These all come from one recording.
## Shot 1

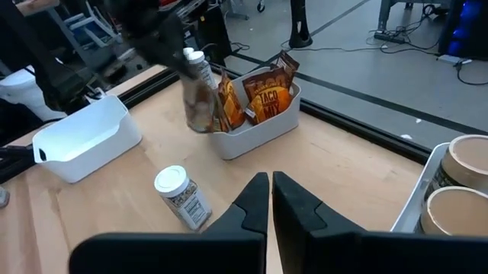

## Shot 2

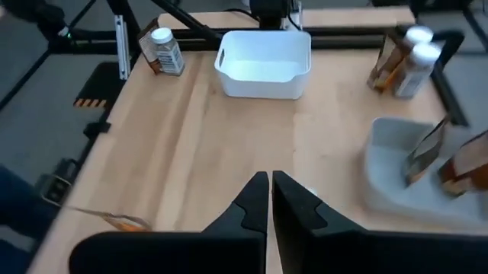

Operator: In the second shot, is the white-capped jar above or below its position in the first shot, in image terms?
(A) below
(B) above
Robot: B
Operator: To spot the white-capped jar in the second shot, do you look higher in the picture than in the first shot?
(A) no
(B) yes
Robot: B
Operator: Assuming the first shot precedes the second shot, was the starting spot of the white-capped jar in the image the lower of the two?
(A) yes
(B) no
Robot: A
